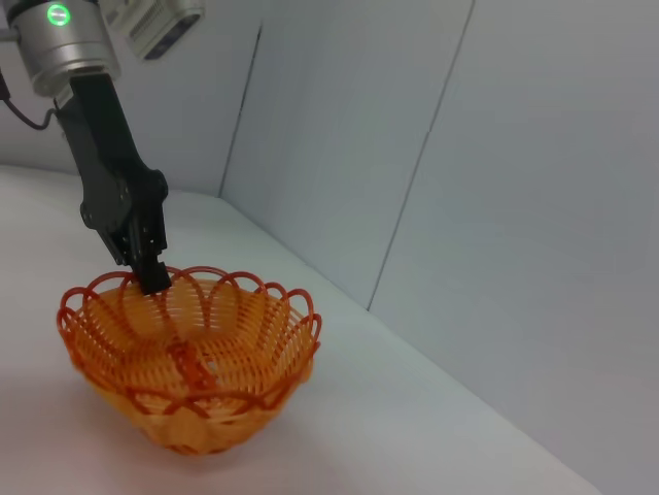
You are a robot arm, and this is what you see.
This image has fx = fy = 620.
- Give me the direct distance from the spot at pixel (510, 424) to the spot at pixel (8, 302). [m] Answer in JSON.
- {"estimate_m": 0.398}
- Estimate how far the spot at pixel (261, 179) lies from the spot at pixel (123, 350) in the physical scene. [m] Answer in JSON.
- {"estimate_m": 0.487}
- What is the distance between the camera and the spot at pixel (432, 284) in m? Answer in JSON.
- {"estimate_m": 0.587}
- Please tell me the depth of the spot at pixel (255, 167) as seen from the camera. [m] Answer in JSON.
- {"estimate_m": 0.862}
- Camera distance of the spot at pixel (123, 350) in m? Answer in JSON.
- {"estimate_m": 0.391}
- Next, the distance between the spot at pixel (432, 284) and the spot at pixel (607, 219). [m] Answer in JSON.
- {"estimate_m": 0.179}
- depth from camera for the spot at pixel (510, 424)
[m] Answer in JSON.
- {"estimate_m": 0.513}
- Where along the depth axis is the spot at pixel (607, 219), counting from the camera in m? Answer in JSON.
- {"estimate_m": 0.451}
